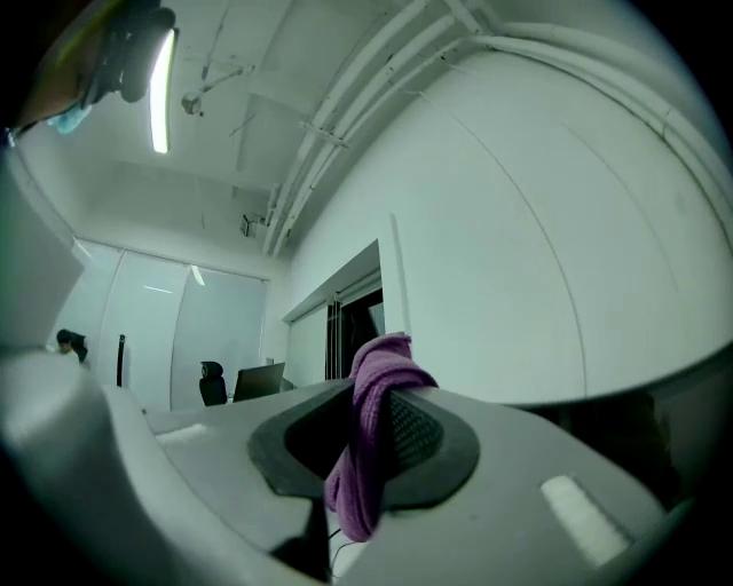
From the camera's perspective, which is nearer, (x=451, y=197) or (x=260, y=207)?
(x=451, y=197)

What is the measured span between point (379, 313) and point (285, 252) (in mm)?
2219

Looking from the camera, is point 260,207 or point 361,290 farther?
point 260,207

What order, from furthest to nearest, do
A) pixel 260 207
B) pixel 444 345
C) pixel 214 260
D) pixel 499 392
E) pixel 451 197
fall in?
pixel 260 207
pixel 214 260
pixel 451 197
pixel 444 345
pixel 499 392

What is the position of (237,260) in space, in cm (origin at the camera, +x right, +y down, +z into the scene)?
(-199.6, -47.6, 233.3)

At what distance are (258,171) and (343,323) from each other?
8.183 feet

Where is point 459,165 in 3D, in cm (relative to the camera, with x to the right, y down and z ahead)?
(35.9, -47.7, 52.4)

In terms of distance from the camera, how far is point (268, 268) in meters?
2.588

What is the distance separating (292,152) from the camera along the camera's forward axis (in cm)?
180.7

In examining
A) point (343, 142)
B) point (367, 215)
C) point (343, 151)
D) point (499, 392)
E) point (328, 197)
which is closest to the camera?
point (499, 392)

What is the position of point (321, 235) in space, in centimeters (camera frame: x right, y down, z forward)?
(-43.5, -55.0, 164.0)

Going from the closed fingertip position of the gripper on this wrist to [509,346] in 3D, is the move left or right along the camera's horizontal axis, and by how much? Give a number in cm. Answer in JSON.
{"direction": "right", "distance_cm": 35.4}

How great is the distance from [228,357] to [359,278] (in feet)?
6.981

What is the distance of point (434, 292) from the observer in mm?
546

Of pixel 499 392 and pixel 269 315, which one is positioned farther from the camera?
pixel 269 315

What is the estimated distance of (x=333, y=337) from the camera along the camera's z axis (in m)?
1.428

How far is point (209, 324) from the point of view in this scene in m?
1.837

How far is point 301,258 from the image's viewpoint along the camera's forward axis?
209.9cm

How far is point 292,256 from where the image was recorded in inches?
113.00

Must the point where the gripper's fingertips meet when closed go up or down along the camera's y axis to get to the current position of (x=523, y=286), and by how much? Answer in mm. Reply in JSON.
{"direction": "up", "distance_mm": 63}

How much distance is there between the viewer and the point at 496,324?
0.375 meters

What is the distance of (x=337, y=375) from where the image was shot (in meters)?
1.283

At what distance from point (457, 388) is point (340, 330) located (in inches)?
42.53

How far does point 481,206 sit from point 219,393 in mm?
2291

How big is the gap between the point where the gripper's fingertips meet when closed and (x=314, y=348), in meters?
1.703

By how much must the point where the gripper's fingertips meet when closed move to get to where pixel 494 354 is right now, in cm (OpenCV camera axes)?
(32.9, 10.6, 25.3)

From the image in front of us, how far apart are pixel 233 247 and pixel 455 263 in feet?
10.106
